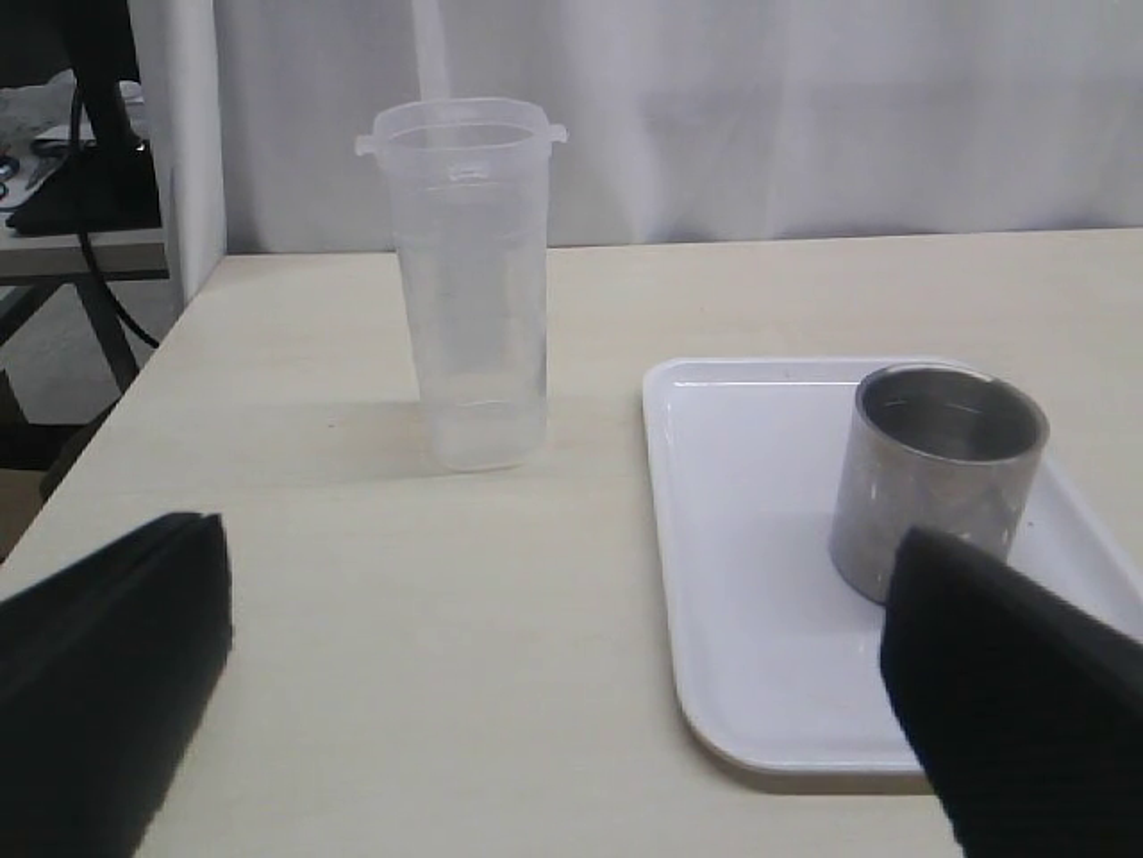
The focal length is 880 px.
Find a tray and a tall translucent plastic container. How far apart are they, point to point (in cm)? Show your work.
Tray: pixel (750, 592), depth ≈ 36.9 cm
Tall translucent plastic container: pixel (467, 279), depth ≈ 38.8 cm
Offset across the image ≈ 18.0 cm
Depth offset = 38.8 - 36.9 = 1.9 cm
Distance = √(offset across the image² + depth offset²) = √(18.0² + 1.9²) = 18.1 cm
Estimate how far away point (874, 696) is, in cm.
32.4
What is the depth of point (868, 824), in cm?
28.4
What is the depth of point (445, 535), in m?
0.405
